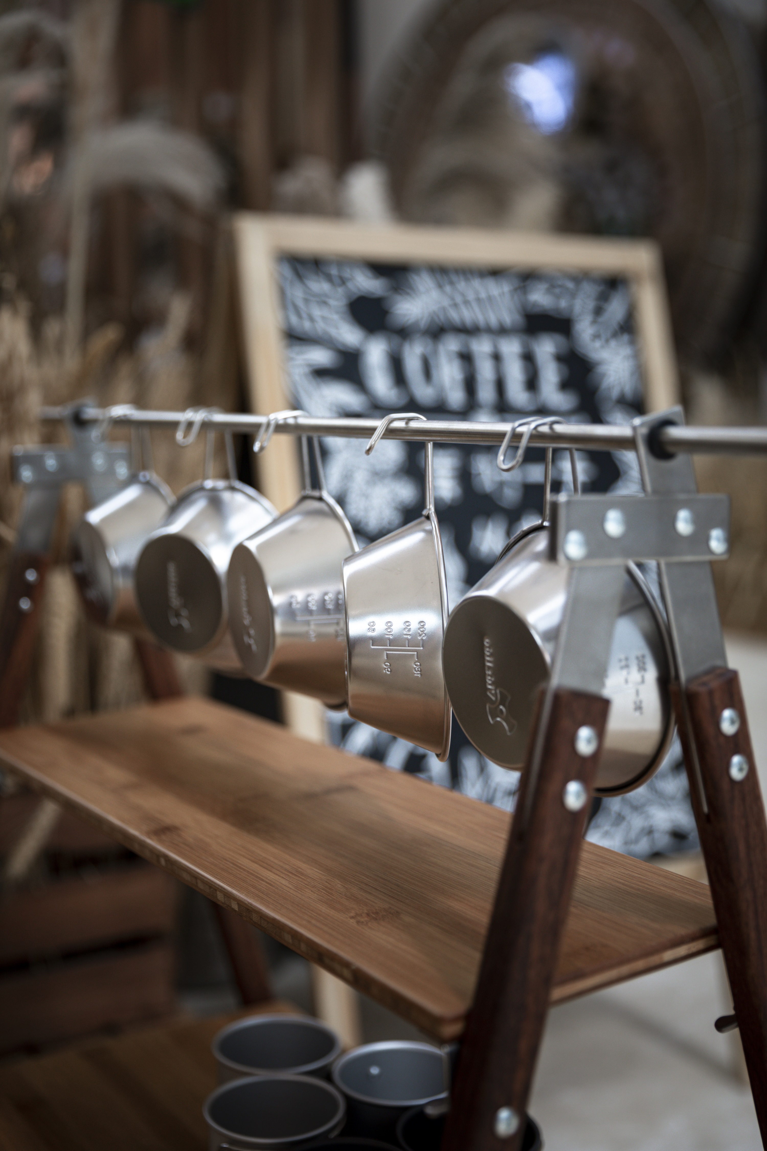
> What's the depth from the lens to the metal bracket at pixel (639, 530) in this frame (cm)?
80.4 cm
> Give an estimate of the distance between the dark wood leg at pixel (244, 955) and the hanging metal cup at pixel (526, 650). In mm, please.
574 mm
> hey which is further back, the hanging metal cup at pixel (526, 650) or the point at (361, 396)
the point at (361, 396)
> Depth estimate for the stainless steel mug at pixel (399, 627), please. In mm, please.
880 mm
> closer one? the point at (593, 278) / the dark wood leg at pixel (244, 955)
the dark wood leg at pixel (244, 955)
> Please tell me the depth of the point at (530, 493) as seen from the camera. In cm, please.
161.4 cm
